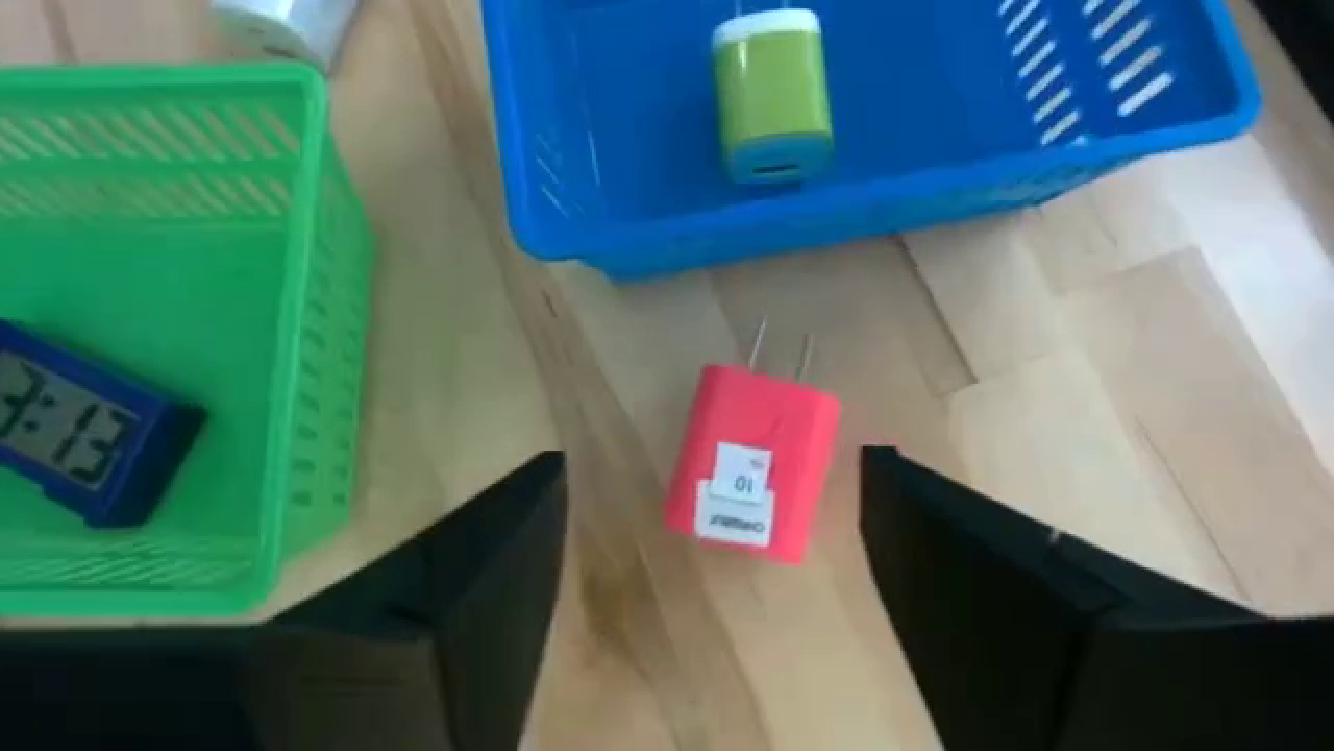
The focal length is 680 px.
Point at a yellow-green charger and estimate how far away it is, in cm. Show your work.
Location: (770, 94)
Opposite edges: (718, 103), (825, 92)
Span in pixels = √((825 − 718)² + (103 − 92)²) = 108 px
Actual span ≈ 2.7 cm
Depth = focal length × actual span / span in pixels = 680 × 2.7 / 108 = 17.0 cm
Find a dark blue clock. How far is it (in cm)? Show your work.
Location: (86, 434)
Opposite edges: (43, 494), (106, 362)
Span in pixels = √((106 − 43)² + (494 − 362)²) = 146 px
Actual span ≈ 3.6 cm
Depth = focal length × actual span / span in pixels = 680 × 3.6 / 146 = 16.8 cm
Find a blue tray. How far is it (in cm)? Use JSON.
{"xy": [876, 144], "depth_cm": 19.7}
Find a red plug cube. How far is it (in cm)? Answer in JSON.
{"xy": [755, 464], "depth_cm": 15.2}
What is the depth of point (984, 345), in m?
0.187
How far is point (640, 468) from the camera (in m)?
0.185
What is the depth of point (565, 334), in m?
0.192
